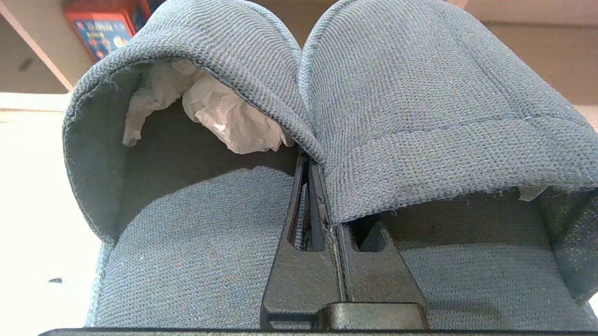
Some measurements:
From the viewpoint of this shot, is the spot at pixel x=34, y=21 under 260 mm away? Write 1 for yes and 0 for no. 0
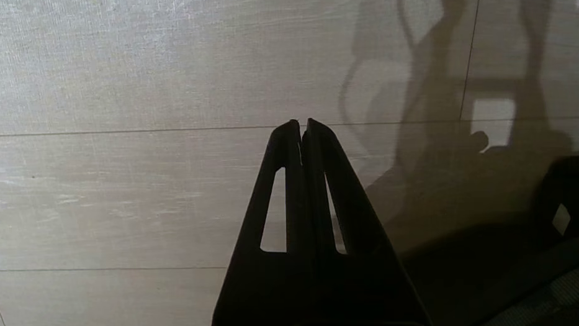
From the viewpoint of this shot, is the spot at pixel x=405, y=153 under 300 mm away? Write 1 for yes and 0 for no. 0
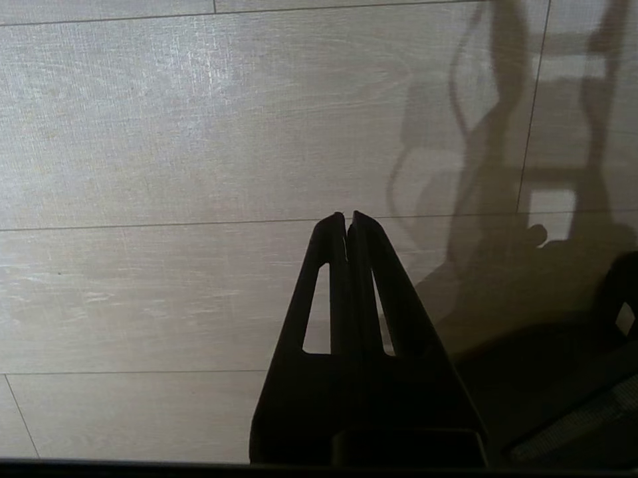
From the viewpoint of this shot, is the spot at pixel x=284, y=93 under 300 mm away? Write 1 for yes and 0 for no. 0
